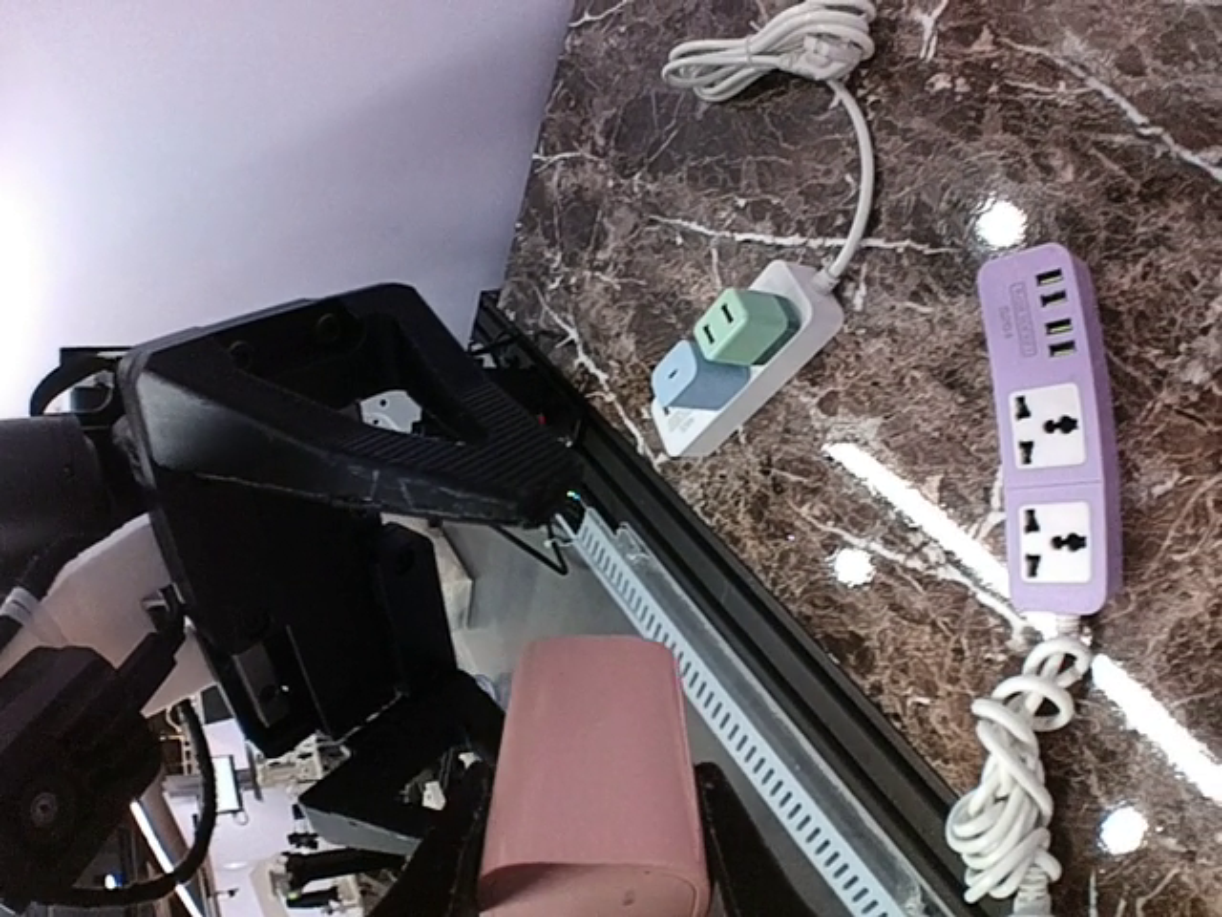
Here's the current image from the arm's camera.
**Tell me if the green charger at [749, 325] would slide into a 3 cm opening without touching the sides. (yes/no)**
No.

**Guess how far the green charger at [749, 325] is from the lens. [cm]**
Maybe 33.2 cm.

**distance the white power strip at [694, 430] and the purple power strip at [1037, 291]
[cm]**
Around 24.5 cm, point to point.

